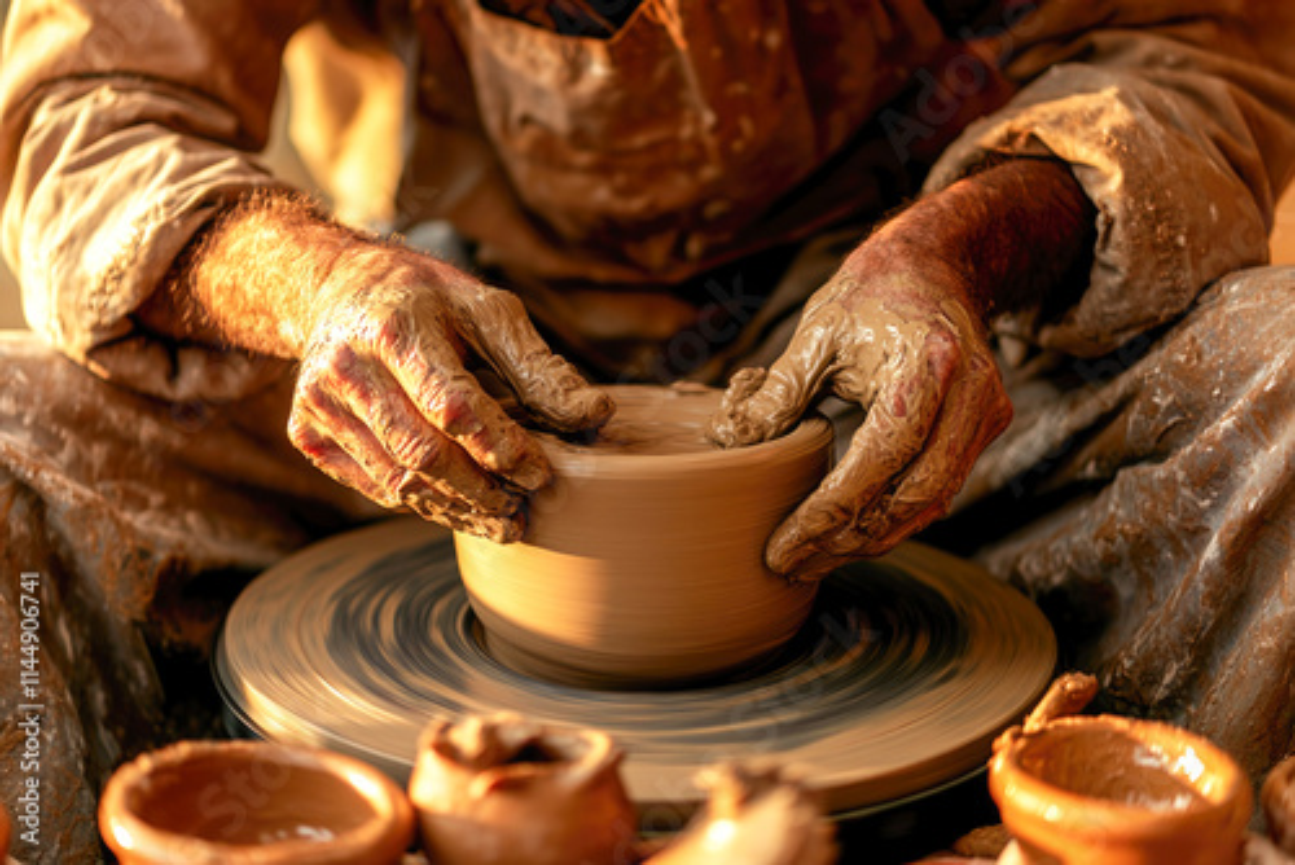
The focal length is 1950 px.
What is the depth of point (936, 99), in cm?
114.3
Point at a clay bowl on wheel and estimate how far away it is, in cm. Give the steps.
Location: (648, 550)
Edges: (488, 646), (830, 444)
Apparent size = √((830 − 488)² + (646 − 444)²) = 397 px
True size ≈ 17.0 cm
Depth = focal length × true size / apparent size = 1950 × 17.0 / 397 = 83.5 cm
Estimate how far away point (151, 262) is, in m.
0.949
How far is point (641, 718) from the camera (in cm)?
82.3
